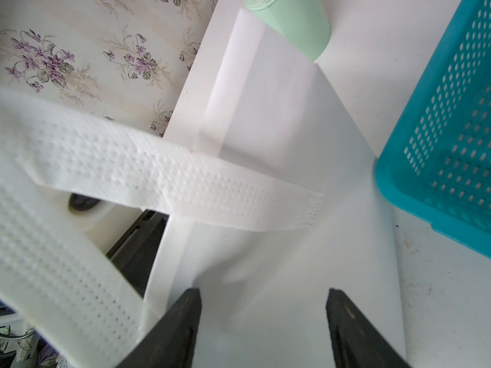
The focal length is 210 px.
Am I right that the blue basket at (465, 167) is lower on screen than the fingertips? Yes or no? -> No.
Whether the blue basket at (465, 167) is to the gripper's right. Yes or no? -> Yes.
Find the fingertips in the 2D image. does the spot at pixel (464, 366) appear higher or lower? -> In the 2D image, the spot at pixel (464, 366) appears lower than the fingertips.
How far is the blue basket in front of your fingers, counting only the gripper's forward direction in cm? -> About 17.0 cm, forward only.
